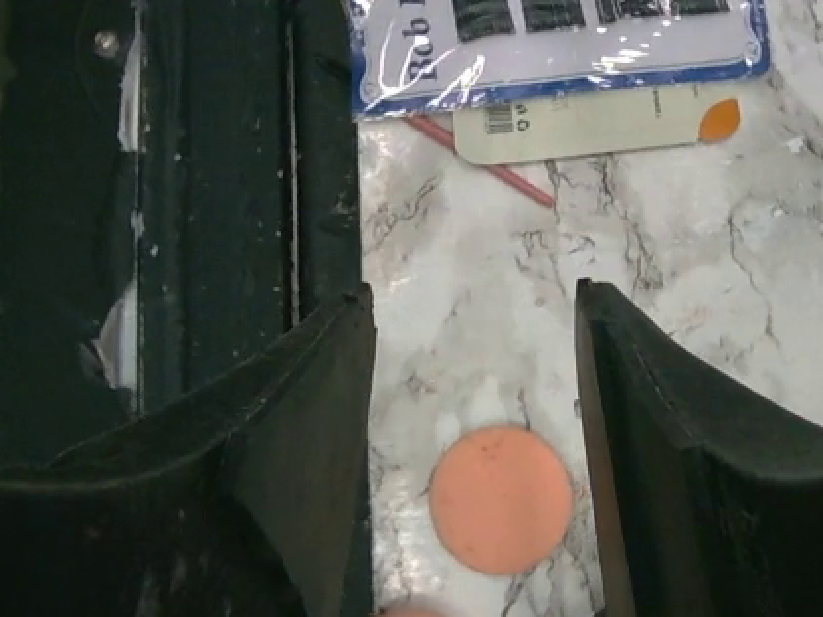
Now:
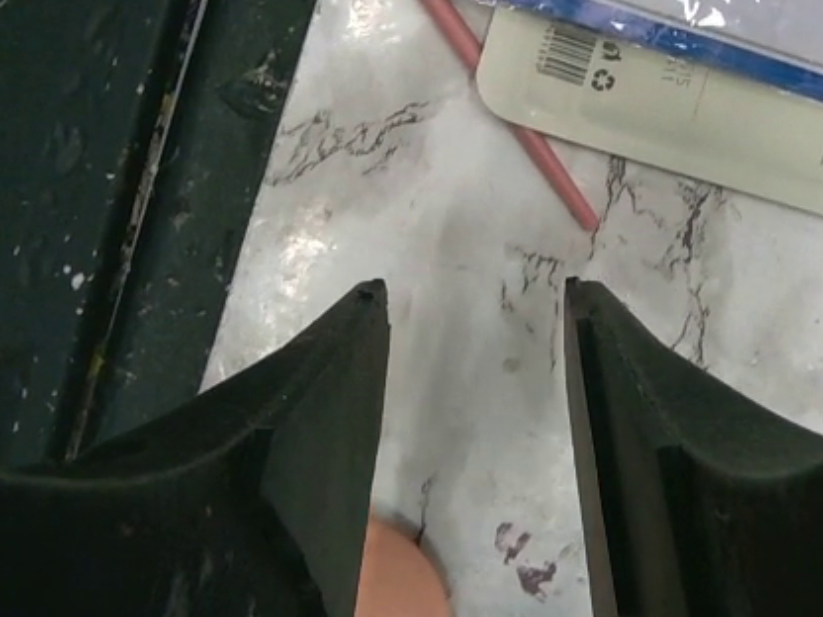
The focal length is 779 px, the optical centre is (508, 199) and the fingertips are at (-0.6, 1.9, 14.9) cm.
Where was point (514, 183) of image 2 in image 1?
[500, 198]
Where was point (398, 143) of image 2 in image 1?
[428, 203]
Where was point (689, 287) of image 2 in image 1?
[620, 215]
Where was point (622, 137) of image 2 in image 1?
[546, 148]
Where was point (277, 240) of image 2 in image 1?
[382, 285]
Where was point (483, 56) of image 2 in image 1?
[455, 138]
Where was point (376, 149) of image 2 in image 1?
[418, 211]
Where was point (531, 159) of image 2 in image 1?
[503, 181]
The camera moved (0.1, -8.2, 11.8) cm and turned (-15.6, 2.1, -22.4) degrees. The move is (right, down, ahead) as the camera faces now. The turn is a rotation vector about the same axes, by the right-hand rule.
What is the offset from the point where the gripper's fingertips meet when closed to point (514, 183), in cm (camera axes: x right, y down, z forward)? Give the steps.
Same point in image 1: (500, 198)
Lens distortion: small
Without the rotation = (500, 198) rotated by (15.6, -2.1, 22.4) degrees = (514, -23)
Disparity in y = -23 - 183 = -206 px
Pixels from centre = -23 - 199 = -222 px
Depth = (focal length * move down - pixels from centre * move ahead) / disparity = (779 * (-8.2) - (-222) * 11.8) / (-206) = (-6387.8 - (-2619.6)) / (-206) = -3768.2 / (-206) = 18.3 cm
Right of the camera = (x - centre x) * depth / focal length = (514 - 508) * 18.3 / 779 = 0.1 cm
Down from the camera = (y - centre y) * depth / focal length = (183 - 199) * 18.3 / 779 = -0.4 cm
Offset = (right, down, depth) - fingertips = (0.1, -0.4, 18.3) - (-0.6, 1.9, 14.9) = (0.7, -2.3, 3.4) cm
Between the fingers? no
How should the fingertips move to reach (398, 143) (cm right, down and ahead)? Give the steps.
Same point in image 1: (428, 203)
Lens distortion: small
Without the rotation = (428, 203) rotated by (15.6, -2.1, 22.4) degrees = (443, -48)
Disparity in y = -48 - 143 = -191 px
Pixels from centre = -48 - 199 = -247 px
Depth = (focal length * move down - pixels from centre * move ahead) / disparity = (779 * (-8.2) - (-247) * 11.8) / (-191) = (-6387.8 - (-2914.6)) / (-191) = -3473.2 / (-191) = 18.2 cm
Right of the camera = (x - centre x) * depth / focal length = (398 - 508) * 18.2 / 779 = -2.6 cm
Down from the camera = (y - centre y) * depth / focal length = (143 - 199) * 18.2 / 779 = -1.3 cm
Offset = (right, down, depth) - fingertips = (-2.6, -1.3, 18.2) - (-0.6, 1.9, 14.9) = (-2.0, -3.2, 3.3) cm
Between the fingers? no
